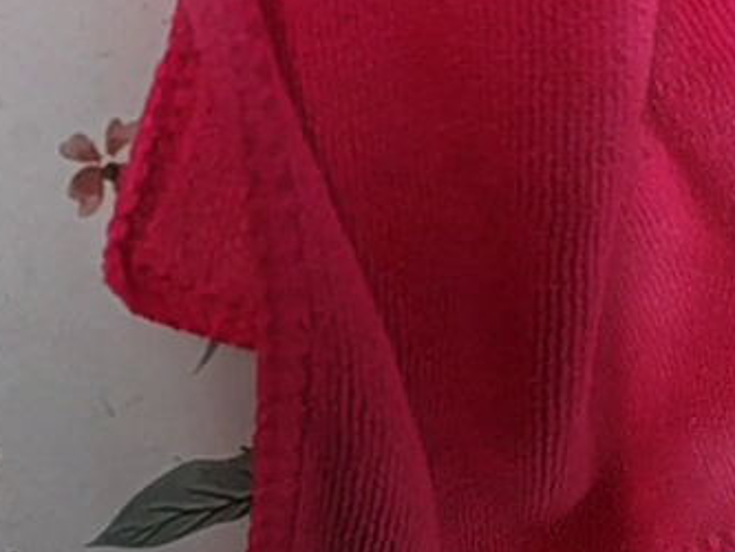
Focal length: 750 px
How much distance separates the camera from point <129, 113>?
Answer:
It's roughly 82 mm from the lens.
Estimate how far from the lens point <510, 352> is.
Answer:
Its depth is about 97 mm.
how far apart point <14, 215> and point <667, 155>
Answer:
My estimate is 82 mm.
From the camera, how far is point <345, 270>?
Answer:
87 mm, roughly.
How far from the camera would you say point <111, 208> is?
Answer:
Roughly 84 mm from the viewpoint.
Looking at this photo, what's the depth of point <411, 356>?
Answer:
Roughly 98 mm.
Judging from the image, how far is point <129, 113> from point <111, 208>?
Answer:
About 11 mm apart.
